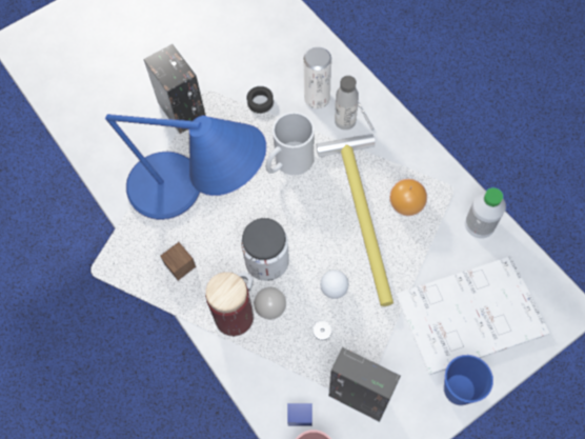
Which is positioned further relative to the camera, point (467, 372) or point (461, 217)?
point (461, 217)

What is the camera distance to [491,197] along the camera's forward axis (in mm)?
1240

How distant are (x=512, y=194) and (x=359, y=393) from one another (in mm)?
1214

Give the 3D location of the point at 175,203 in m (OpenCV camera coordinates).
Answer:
(-0.218, -0.029, 1.358)

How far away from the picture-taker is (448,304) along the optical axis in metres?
1.27

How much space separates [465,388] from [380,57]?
4.542ft

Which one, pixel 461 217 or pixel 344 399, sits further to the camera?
pixel 461 217

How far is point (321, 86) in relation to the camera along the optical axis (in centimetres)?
139.2

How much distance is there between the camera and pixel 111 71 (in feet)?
4.97

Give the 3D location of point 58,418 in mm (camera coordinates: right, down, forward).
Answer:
(-605, 514, 1883)

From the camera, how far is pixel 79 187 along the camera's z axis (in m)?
2.17

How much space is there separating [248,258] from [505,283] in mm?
451

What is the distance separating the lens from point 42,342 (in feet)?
6.46

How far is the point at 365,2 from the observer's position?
2.44m

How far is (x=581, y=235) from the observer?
206.7cm

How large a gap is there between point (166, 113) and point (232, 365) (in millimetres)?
519

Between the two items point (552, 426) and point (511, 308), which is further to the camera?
point (552, 426)
